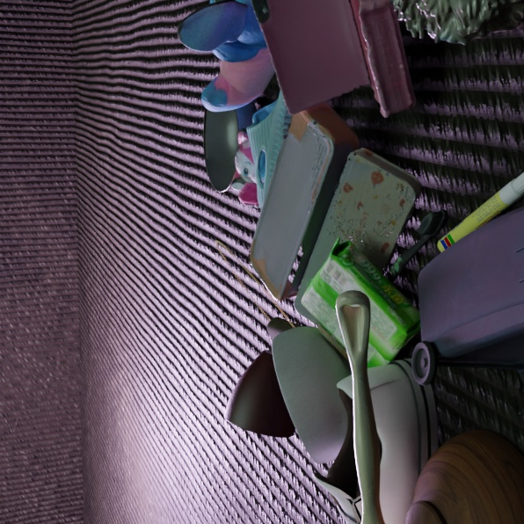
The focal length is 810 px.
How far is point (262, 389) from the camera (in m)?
0.940
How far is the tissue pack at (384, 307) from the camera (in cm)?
74.7
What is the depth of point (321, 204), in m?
0.826
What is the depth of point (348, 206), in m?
0.754
